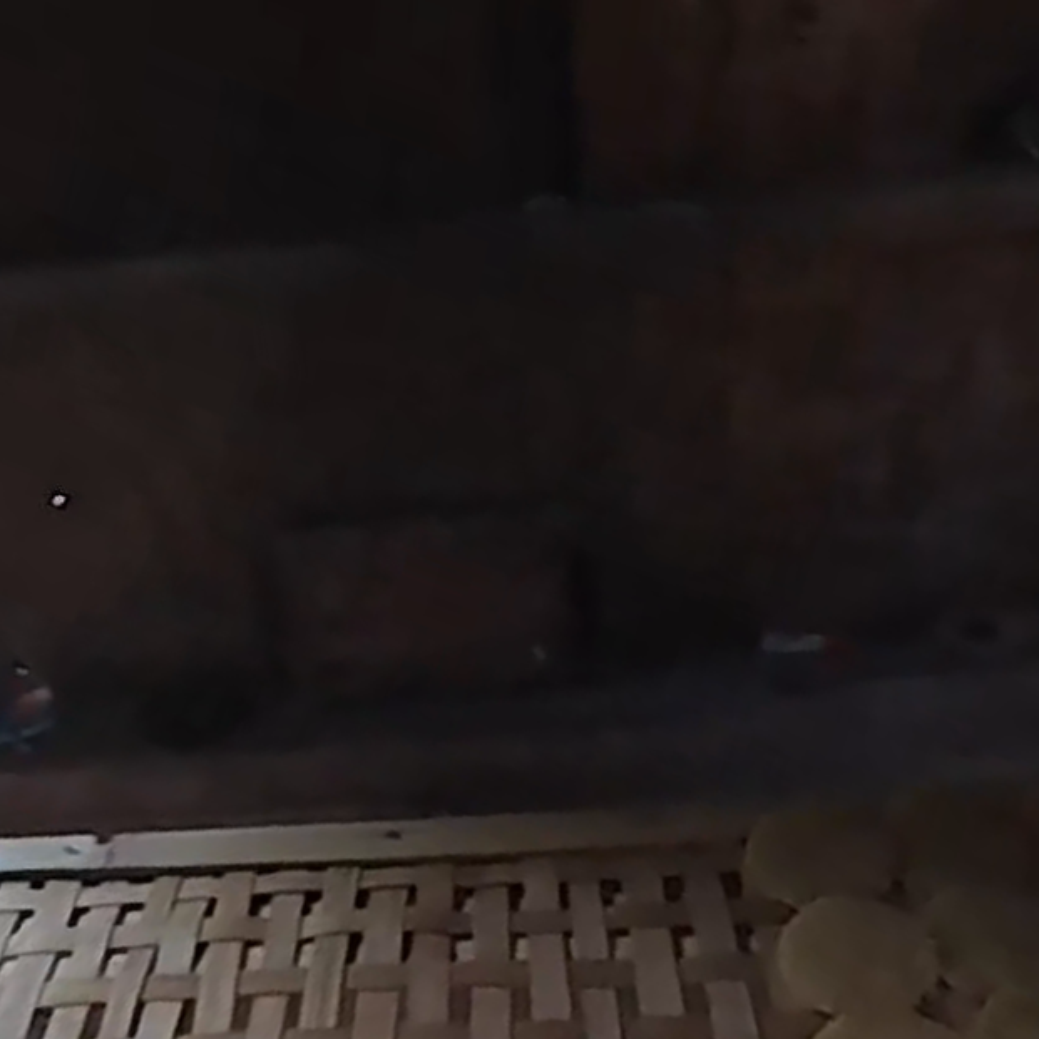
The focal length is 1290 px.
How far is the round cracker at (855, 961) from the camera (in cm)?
66.1
